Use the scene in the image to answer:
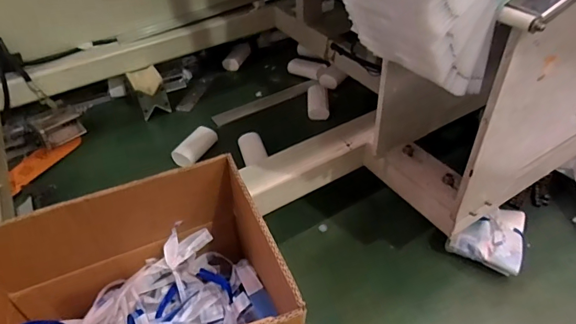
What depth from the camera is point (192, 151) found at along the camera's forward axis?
1103 millimetres

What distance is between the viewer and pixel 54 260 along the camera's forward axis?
21.29 inches

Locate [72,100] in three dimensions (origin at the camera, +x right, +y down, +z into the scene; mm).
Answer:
(-718, -203, 1339)

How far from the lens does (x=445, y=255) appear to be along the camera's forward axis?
0.873 m

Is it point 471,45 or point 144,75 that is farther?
point 144,75

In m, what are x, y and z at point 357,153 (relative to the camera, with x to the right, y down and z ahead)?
(0.152, -0.019, 0.875)

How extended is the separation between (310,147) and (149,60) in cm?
71.9

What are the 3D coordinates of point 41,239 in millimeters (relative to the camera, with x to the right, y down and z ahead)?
(-316, 100, 516)

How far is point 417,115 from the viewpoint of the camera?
775 millimetres

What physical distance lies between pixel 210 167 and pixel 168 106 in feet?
2.720

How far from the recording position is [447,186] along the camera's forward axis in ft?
2.362

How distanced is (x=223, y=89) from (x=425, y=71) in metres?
1.035

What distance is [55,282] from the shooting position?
56.9 cm

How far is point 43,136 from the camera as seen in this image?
118.1cm

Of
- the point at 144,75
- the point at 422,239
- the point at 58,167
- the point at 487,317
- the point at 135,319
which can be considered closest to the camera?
the point at 135,319

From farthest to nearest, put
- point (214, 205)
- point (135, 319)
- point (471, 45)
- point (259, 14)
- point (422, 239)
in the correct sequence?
point (259, 14) > point (422, 239) > point (214, 205) > point (135, 319) > point (471, 45)

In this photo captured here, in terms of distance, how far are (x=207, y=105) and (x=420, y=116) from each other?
31.25 inches

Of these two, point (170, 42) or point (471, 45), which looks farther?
point (170, 42)

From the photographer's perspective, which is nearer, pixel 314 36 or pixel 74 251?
pixel 74 251

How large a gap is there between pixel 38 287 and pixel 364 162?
63.5 cm

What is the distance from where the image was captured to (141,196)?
539 millimetres

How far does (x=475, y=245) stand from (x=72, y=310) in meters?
0.746

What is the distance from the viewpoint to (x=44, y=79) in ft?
3.846
